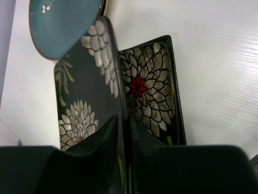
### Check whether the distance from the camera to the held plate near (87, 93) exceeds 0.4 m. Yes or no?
No

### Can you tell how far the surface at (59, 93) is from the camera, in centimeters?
26.0 cm

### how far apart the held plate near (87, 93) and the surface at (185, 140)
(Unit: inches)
5.4 in

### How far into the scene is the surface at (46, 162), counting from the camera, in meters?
0.032 m

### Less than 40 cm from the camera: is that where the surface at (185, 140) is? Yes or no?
Yes

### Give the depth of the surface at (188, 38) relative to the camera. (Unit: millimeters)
200 mm

